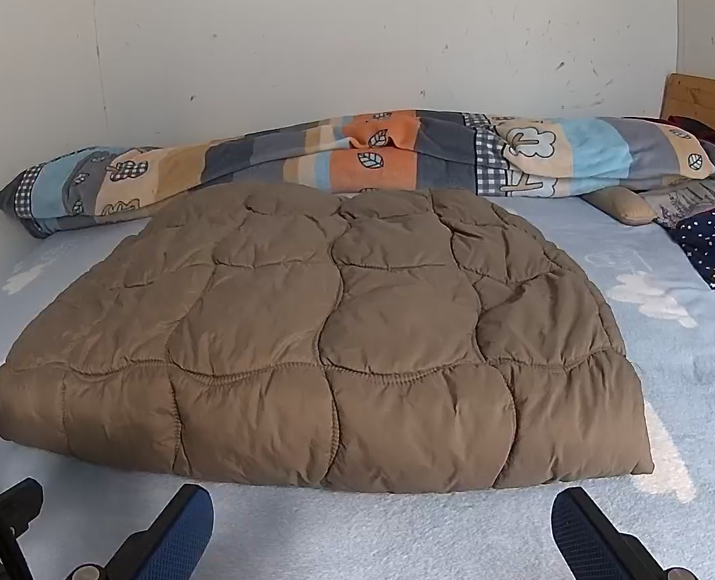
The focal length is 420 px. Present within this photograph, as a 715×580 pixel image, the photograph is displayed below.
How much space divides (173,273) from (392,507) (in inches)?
9.22

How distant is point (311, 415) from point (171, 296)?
143 mm

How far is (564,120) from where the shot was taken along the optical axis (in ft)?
2.584

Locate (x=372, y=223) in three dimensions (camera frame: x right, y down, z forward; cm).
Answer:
(1.2, -5.6, 34.5)

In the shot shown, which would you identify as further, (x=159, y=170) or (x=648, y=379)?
(x=159, y=170)

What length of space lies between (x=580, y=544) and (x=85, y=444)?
0.293 m

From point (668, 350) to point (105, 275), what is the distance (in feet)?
1.864

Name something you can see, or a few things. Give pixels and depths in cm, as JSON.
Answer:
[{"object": "brown quilted coat", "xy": [323, 343], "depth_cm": 23.5}, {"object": "patchwork blanket", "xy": [356, 162], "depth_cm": 80.9}]

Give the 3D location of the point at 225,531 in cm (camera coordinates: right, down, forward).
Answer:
(-8.6, 14.7, 21.6)

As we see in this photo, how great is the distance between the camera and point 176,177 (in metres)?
0.846

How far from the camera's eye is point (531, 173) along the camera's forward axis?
0.747 metres

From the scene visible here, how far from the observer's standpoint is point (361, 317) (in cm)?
24.9

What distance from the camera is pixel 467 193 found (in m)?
0.413

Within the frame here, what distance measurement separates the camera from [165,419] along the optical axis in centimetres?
21.9

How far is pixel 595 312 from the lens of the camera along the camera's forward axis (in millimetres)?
255

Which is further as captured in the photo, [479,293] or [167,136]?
[167,136]

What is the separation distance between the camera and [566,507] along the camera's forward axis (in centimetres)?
8.4

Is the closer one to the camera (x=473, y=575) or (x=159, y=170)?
(x=473, y=575)
